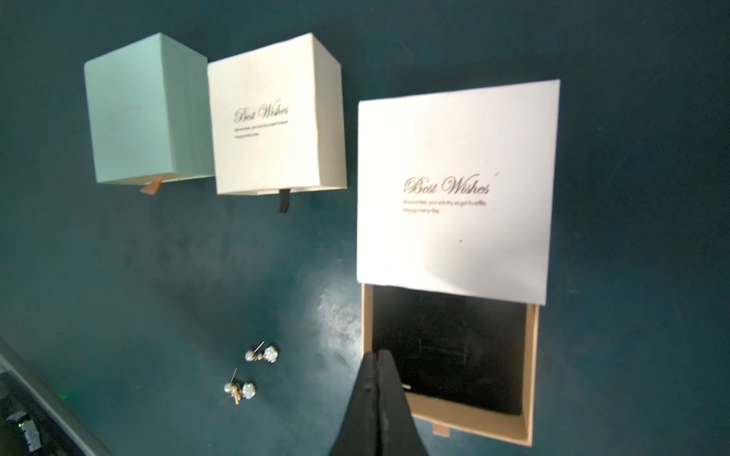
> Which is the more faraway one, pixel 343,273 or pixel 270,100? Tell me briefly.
Pixel 343,273, I'd say.
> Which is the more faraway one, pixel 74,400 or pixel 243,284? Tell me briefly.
Pixel 74,400, I'd say.
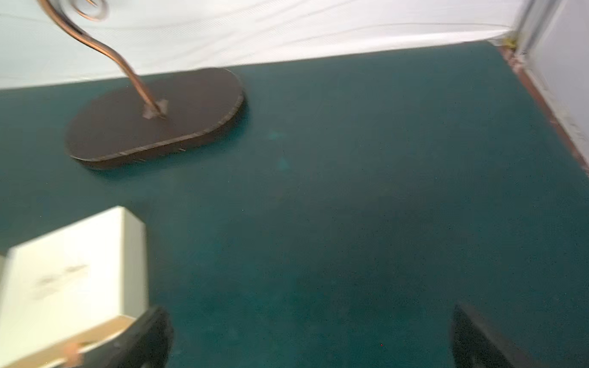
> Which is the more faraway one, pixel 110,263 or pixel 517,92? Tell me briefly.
Pixel 517,92, I'd say.
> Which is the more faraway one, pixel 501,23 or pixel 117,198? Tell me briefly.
Pixel 501,23, I'd say.
